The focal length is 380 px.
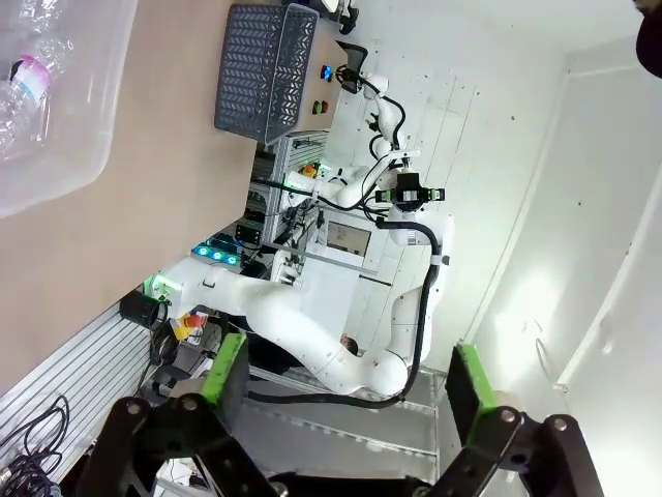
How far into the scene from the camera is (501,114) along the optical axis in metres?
3.30

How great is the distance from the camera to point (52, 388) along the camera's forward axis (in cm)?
59.1

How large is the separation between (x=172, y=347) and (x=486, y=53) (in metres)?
3.67

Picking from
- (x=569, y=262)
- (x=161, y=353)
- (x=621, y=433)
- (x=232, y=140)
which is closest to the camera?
(x=232, y=140)

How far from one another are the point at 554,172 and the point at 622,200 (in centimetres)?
119.1

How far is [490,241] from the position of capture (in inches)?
145.09

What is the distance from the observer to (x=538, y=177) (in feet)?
11.06

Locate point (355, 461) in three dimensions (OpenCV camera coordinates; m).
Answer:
(0.209, 1.778, 2.884)

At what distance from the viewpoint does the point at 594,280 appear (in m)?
2.13

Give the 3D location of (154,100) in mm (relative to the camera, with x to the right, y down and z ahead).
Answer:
(-287, -249, 530)

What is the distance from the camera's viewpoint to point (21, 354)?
0.37 meters

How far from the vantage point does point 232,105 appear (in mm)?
725

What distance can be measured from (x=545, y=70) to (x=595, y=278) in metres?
2.23

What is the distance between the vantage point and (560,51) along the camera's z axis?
2.90m

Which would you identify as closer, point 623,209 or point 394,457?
point 623,209

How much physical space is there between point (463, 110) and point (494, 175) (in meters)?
0.72

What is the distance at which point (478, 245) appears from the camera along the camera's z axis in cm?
372.5

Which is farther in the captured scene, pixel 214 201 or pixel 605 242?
pixel 605 242

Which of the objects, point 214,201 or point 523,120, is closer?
point 214,201

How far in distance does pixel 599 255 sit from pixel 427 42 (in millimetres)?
2519

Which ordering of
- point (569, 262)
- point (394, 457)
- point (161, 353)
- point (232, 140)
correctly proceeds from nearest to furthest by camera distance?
point (232, 140) → point (161, 353) → point (569, 262) → point (394, 457)

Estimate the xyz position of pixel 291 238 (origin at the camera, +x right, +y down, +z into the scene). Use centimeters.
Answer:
(-24.8, -9.5, 232.8)

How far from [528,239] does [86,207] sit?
3.67 metres
